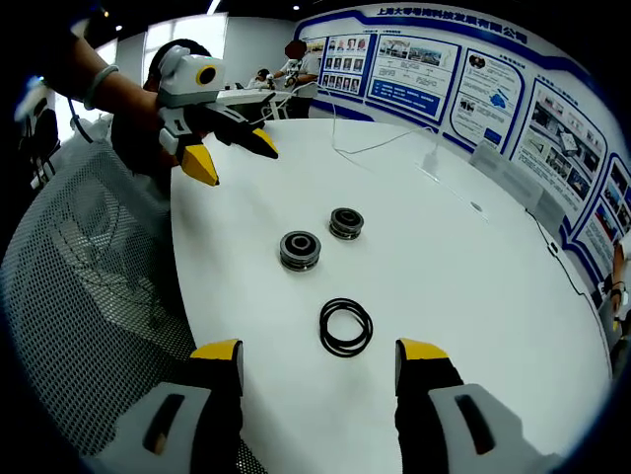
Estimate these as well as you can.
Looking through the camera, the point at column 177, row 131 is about 14.7 cm away.
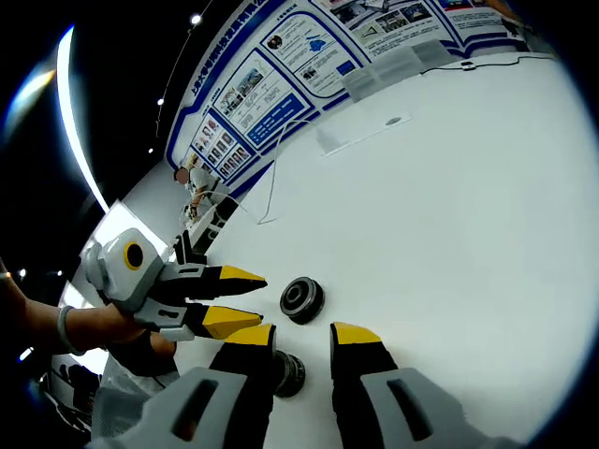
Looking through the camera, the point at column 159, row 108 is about 226.1 cm away.
